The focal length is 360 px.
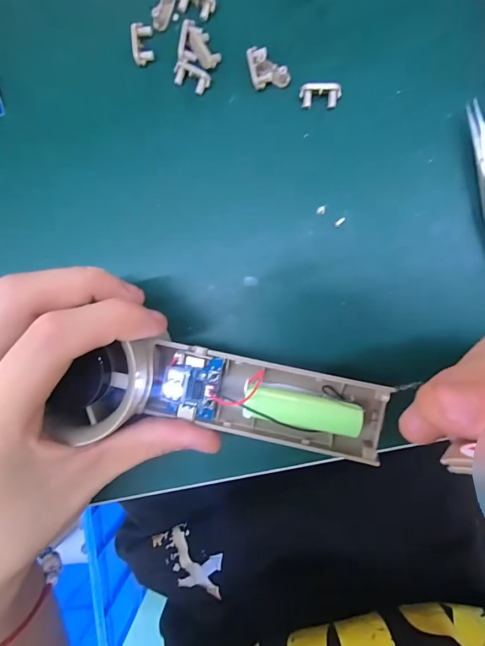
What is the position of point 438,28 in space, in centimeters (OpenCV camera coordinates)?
(9.4, -14.1, 17.2)

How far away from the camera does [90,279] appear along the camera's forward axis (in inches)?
5.42

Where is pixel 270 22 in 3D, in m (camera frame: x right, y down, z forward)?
(0.014, -0.151, 0.180)

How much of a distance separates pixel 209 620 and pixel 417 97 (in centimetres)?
41.8

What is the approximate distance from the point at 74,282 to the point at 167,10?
0.504ft

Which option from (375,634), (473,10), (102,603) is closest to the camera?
(473,10)

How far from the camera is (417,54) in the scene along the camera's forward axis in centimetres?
17.5

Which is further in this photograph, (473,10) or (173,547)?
(173,547)

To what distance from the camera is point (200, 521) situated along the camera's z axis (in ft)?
1.074

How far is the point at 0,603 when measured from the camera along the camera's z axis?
157 millimetres

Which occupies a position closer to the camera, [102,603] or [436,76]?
[436,76]

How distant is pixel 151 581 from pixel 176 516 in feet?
0.231

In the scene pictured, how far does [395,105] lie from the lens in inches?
7.00

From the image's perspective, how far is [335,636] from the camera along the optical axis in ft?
0.720

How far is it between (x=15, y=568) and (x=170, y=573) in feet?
0.727

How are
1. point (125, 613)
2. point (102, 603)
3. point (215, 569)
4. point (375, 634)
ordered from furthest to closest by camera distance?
point (125, 613) > point (102, 603) > point (215, 569) > point (375, 634)

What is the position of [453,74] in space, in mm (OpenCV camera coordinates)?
(101, -120, 173)

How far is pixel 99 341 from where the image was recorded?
0.125m

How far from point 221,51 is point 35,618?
309mm

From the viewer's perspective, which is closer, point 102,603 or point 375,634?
point 375,634

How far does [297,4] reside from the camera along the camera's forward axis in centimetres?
17.8

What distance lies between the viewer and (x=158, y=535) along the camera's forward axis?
1.091 ft

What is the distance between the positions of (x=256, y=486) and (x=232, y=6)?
1.109 ft
